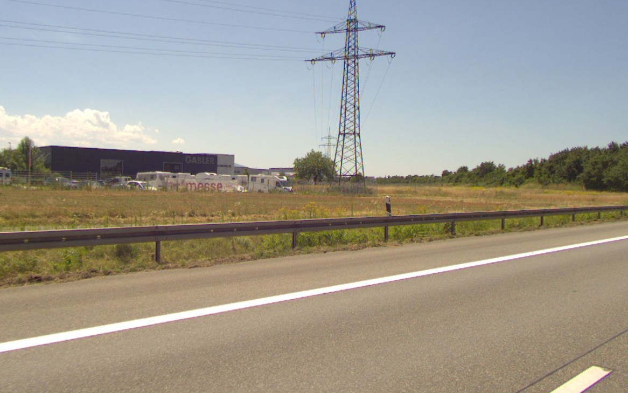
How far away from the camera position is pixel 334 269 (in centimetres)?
1017

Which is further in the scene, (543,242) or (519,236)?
(519,236)

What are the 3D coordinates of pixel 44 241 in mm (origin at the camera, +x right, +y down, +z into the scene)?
(-4631, 740, 8675)

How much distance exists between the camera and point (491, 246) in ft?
48.9

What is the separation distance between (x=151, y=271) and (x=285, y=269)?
8.08 ft

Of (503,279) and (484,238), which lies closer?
(503,279)

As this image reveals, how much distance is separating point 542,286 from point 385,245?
599 cm

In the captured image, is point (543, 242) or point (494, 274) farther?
point (543, 242)

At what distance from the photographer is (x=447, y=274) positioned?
988 centimetres

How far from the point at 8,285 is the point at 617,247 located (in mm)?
14561

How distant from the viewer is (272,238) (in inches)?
596

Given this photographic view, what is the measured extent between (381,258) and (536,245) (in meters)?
5.58

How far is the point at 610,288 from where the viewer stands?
29.0ft

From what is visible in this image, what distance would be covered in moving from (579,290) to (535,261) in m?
3.53

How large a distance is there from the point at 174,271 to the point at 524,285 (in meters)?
5.76

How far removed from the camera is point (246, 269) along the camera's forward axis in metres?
9.90

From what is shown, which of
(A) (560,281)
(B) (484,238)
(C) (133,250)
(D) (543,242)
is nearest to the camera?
(A) (560,281)

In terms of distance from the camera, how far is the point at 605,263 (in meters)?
11.9

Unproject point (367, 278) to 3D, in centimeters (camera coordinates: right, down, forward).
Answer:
(90, 137, 958)

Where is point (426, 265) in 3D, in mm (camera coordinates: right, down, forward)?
(2154, 1293, 10904)

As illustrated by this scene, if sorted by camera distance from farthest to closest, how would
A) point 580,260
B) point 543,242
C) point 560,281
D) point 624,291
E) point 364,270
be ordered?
point 543,242 → point 580,260 → point 364,270 → point 560,281 → point 624,291

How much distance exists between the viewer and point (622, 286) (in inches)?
354

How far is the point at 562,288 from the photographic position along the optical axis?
8.75 metres
